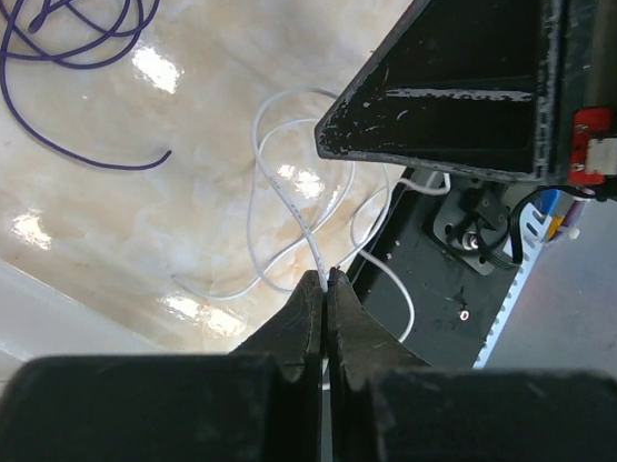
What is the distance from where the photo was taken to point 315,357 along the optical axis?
77 millimetres

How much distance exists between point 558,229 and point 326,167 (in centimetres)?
22.2

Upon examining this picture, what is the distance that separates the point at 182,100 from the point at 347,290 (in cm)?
13.4

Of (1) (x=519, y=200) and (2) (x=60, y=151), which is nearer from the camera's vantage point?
(2) (x=60, y=151)

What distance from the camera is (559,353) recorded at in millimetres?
365

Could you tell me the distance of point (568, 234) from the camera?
348mm

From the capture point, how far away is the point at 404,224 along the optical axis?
10.81 inches

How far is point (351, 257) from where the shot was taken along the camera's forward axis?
0.260 metres

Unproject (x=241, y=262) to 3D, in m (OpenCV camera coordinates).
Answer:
(-0.035, 0.017, 0.229)

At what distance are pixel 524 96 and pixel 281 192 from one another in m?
0.138

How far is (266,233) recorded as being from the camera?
0.767 ft

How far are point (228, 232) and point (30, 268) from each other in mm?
87

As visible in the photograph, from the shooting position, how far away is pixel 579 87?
0.098 m

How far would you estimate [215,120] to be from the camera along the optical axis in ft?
0.700

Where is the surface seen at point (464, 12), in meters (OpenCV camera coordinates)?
(0.043, -0.060, 0.116)

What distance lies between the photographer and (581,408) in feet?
0.101

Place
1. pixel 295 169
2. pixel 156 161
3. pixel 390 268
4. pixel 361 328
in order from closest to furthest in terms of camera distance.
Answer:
pixel 361 328
pixel 156 161
pixel 295 169
pixel 390 268

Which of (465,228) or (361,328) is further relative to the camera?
(465,228)

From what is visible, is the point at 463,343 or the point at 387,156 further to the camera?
the point at 463,343

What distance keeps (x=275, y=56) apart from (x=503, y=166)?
145 mm

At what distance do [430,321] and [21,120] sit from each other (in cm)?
25.1

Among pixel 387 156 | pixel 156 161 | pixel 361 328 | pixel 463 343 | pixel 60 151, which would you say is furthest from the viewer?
pixel 463 343

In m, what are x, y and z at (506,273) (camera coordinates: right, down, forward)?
(0.147, 0.032, 0.317)
